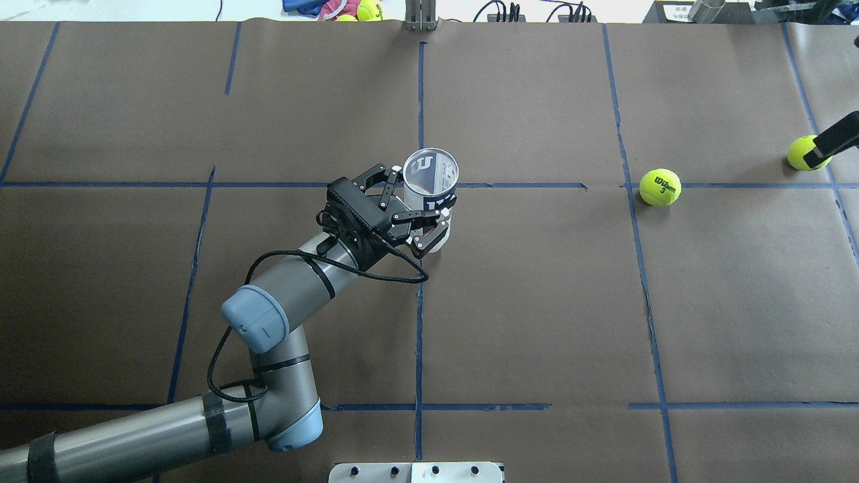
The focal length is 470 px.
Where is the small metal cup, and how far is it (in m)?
(700, 9), 1.076 m
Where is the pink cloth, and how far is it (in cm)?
(328, 8), 116.6 cm
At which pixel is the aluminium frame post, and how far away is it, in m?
(420, 15), 0.991 m
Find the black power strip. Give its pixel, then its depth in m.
(494, 12), 1.149 m
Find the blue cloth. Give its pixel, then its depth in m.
(313, 7), 1.173 m
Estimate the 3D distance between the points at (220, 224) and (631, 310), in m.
0.752
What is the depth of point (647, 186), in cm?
84.9
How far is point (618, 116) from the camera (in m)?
0.954
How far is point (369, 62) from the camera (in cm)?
99.5
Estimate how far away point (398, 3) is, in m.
1.200
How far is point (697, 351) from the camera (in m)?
0.793
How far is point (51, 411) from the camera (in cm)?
74.5
